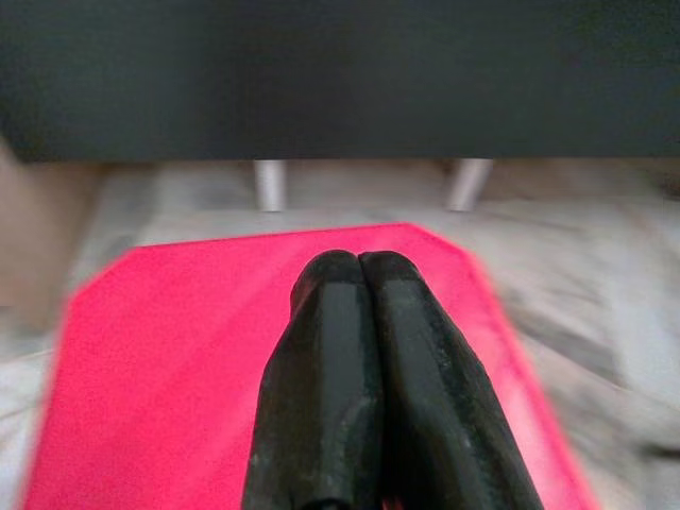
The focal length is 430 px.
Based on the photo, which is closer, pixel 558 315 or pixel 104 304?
pixel 104 304

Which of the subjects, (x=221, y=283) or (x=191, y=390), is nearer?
(x=191, y=390)

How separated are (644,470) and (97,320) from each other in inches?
30.41

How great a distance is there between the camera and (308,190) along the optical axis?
36.81 inches

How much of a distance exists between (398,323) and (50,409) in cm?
23.2

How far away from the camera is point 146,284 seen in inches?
10.47

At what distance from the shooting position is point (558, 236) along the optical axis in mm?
914

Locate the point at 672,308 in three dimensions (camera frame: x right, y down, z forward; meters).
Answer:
(0.647, 0.112, 0.834)

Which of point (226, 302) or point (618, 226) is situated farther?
point (618, 226)

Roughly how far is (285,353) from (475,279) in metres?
0.242

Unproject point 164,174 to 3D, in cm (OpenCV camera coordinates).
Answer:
(-38.0, -16.5, 93.2)

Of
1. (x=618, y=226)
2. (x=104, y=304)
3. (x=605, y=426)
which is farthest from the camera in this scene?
(x=618, y=226)

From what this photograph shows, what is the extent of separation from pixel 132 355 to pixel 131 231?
67.3cm

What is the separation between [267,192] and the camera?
0.846 meters

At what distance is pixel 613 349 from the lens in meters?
0.771

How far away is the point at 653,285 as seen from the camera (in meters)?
0.862

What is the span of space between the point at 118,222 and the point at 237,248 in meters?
0.676

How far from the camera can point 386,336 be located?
0.064 m

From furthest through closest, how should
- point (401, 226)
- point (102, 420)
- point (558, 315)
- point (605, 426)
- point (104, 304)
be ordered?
1. point (558, 315)
2. point (605, 426)
3. point (401, 226)
4. point (104, 304)
5. point (102, 420)

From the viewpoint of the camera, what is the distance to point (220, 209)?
88.4 centimetres

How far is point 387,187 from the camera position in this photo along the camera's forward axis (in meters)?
0.959

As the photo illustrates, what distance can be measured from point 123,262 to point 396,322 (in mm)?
255

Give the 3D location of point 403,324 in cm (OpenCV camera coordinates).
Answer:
(0.9, 1.1, 6.4)
